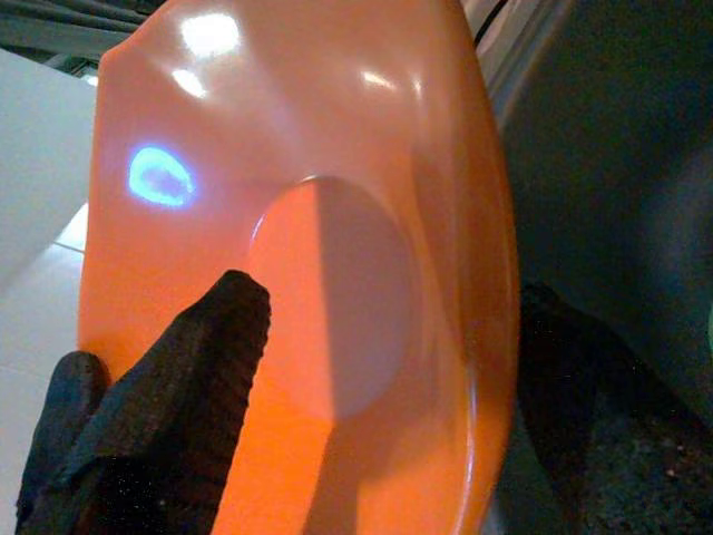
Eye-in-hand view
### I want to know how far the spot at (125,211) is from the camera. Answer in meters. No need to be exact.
0.21 meters

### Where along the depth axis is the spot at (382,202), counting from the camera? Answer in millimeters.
147 millimeters

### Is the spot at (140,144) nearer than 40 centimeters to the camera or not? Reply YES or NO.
YES

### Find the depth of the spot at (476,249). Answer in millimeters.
68 millimeters

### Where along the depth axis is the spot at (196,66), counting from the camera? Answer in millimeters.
175 millimeters

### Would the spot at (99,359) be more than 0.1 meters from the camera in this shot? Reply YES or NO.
YES

